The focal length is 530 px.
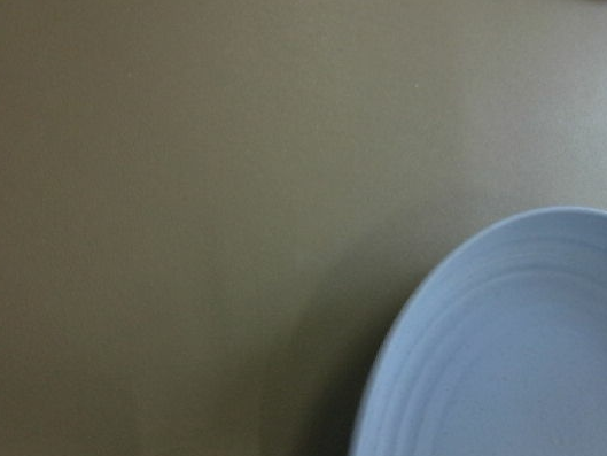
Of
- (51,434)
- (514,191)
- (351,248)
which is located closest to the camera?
(51,434)

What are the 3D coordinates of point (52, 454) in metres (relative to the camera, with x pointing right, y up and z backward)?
(-0.073, -0.066, -0.157)

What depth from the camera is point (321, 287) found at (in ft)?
0.654

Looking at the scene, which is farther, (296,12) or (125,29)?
(296,12)

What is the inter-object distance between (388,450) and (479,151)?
0.137m

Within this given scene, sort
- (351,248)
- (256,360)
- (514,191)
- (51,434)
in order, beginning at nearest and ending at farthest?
(51,434) → (256,360) → (351,248) → (514,191)

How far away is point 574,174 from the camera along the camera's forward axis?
0.261 metres

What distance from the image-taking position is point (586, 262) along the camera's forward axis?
229 mm

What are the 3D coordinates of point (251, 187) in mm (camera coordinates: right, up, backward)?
(-19, 15, -199)

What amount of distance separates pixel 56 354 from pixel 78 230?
0.039m

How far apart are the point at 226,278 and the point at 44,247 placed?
0.059 m

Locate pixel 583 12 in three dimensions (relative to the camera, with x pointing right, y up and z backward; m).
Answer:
(0.158, 0.122, -0.294)

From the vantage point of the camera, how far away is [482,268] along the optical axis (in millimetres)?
205

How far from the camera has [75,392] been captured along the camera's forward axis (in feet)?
0.536

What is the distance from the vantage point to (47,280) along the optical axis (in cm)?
16.8

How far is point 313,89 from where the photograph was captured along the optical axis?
0.219 meters

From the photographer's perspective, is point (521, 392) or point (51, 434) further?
point (521, 392)

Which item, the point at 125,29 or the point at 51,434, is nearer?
the point at 51,434

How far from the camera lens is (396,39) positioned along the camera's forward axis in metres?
0.242

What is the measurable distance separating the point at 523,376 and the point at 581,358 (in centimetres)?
3.3

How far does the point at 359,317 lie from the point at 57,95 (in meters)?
0.132

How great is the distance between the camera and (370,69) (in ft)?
0.762

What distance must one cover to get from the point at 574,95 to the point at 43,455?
28.2 cm
